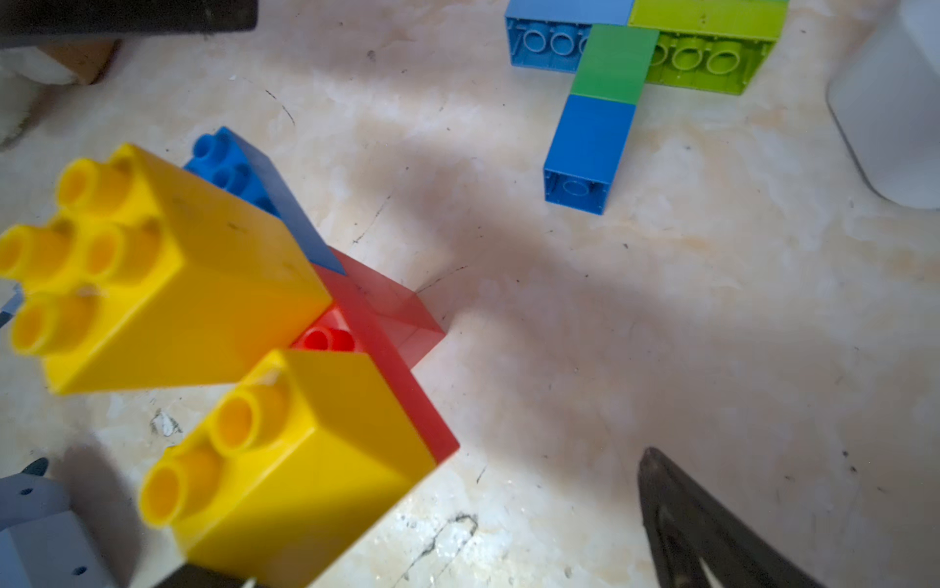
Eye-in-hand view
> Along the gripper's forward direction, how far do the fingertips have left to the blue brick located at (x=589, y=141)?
10.1 cm
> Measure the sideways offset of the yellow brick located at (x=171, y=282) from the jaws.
5.0 cm left
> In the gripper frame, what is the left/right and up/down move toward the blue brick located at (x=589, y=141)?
5.2 cm right; 7.7 cm up
